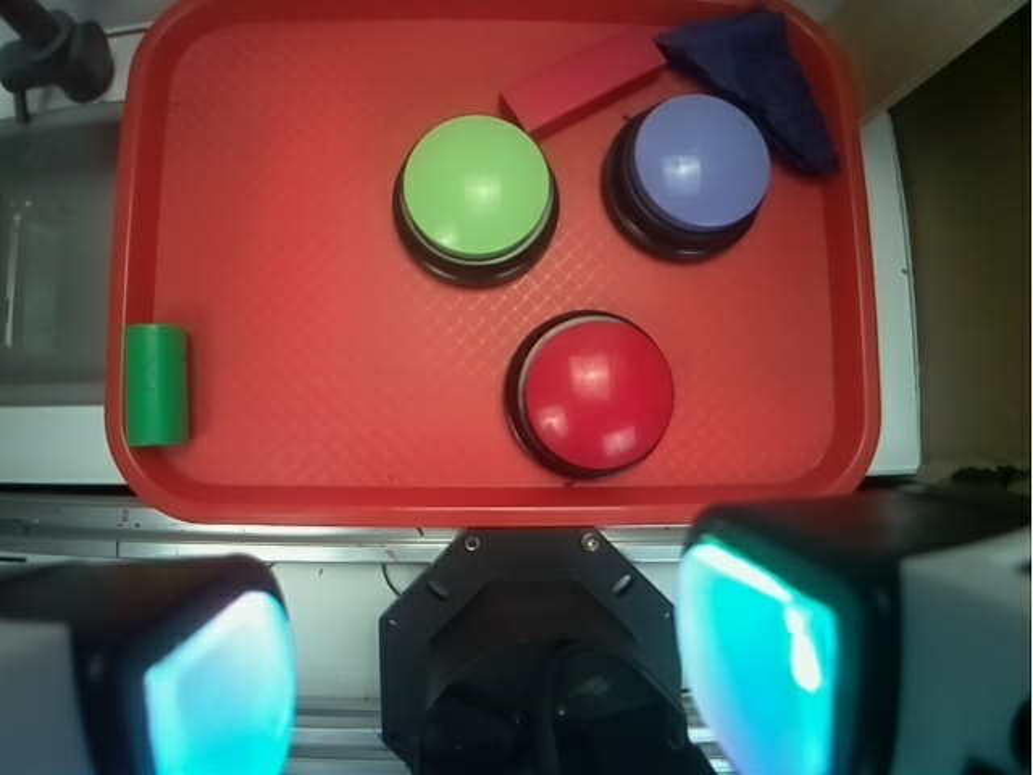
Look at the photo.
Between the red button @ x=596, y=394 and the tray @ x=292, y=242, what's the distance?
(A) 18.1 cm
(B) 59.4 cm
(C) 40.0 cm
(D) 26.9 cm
(A)
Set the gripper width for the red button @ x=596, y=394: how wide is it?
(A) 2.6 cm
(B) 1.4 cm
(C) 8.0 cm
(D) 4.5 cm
(C)
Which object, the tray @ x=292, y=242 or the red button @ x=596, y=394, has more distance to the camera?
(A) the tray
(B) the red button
(A)
